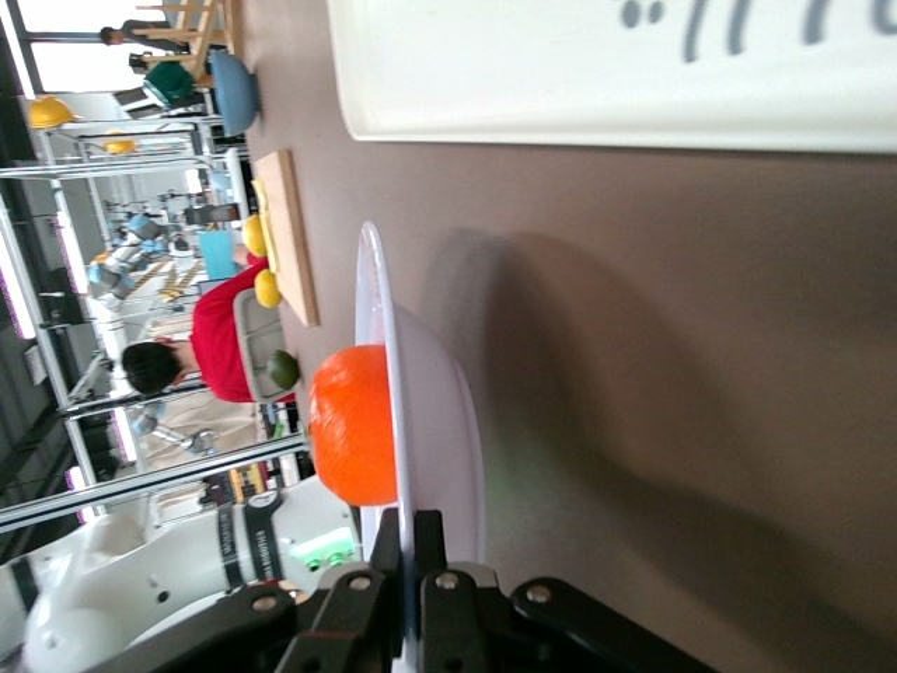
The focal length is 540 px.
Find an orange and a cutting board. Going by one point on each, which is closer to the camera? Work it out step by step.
Orange: at (351, 419), depth ≈ 18.6 cm
Cutting board: at (272, 168), depth ≈ 77.5 cm
Compare the depths: 18.6 < 77.5
Closer: orange
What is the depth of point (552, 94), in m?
0.173
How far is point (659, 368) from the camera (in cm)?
15.8
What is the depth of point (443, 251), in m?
0.291
